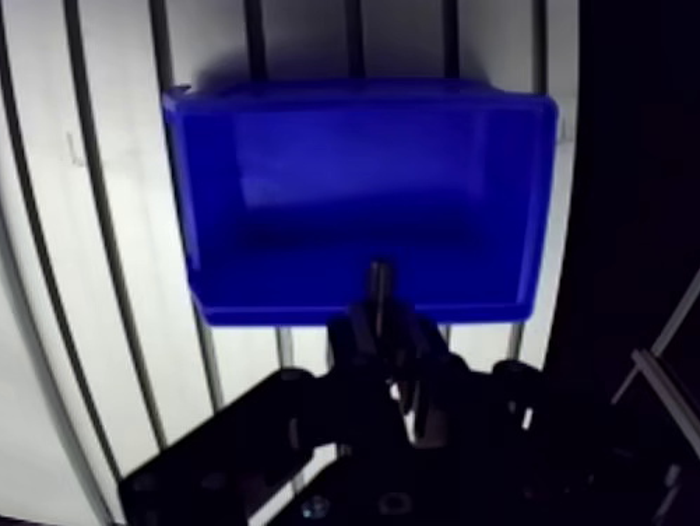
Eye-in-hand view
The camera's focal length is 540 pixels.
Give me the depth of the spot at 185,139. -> The spot at 185,139 lies at roughly 24 centimetres from the camera.
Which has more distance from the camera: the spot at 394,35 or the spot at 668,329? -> Given the spot at 668,329 and the spot at 394,35, the farther one from the lens is the spot at 668,329.
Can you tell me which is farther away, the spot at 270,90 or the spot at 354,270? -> In terms of distance to the camera, between the spot at 270,90 and the spot at 354,270 the larger belongs to the spot at 354,270.
